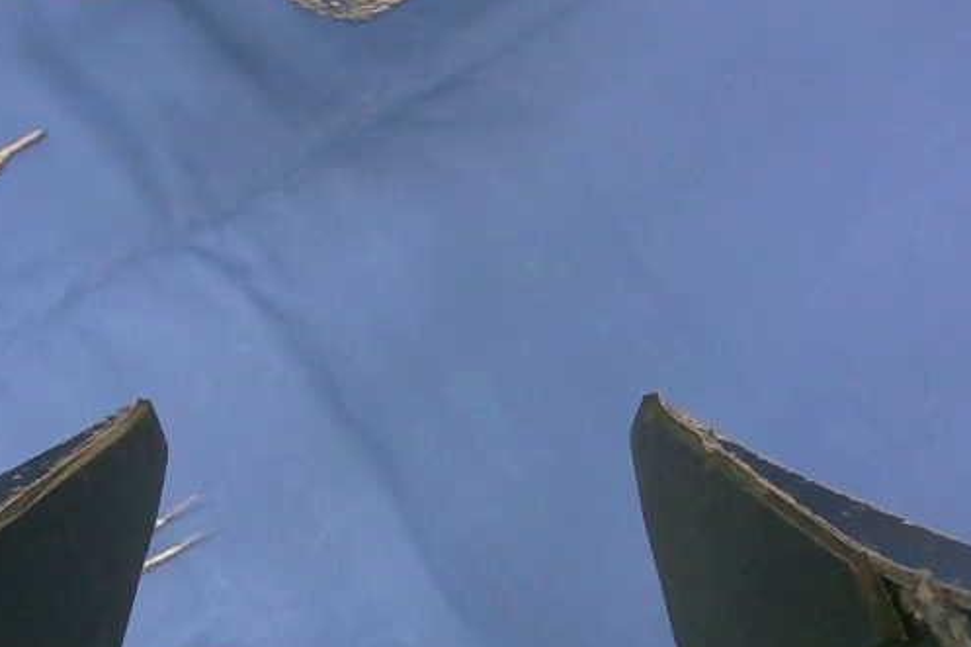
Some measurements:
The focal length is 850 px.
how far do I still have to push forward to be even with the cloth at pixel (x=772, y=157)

7.2 in

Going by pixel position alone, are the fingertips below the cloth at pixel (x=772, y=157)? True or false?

true

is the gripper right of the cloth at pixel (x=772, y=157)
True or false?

false

